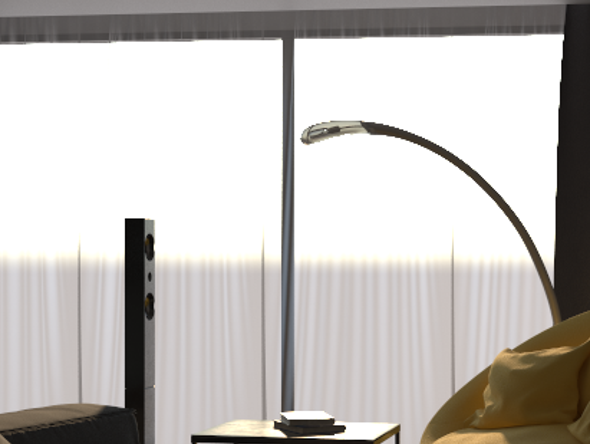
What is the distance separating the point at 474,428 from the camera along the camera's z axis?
5.39 meters

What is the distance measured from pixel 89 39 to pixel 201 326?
181cm

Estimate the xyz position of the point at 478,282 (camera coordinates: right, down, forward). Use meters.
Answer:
(1.04, 0.34, 7.06)

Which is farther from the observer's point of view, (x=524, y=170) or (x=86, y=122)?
(x=86, y=122)

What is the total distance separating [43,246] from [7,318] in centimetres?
48

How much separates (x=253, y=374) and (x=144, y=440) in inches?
119

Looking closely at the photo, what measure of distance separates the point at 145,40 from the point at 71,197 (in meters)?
1.02

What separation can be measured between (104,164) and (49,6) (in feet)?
3.51

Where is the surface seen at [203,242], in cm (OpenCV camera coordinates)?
(-53, 12, 743)

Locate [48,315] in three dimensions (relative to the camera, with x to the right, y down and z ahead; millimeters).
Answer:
(-1440, 551, 7495)

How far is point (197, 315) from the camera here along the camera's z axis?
24.2 ft

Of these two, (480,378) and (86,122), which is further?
(86,122)

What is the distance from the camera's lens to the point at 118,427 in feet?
12.7

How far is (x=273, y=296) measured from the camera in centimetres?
733

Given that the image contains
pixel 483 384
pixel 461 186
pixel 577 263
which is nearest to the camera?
pixel 483 384

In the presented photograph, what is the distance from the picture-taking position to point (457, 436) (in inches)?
207

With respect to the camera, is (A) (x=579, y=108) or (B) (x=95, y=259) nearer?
(A) (x=579, y=108)

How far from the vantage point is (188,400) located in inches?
289

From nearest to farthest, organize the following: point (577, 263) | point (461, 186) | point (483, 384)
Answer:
1. point (483, 384)
2. point (577, 263)
3. point (461, 186)

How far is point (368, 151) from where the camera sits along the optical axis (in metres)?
7.27

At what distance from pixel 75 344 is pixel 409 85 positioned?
247 cm

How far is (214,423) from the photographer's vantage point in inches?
288

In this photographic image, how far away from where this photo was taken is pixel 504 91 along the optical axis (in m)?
7.13
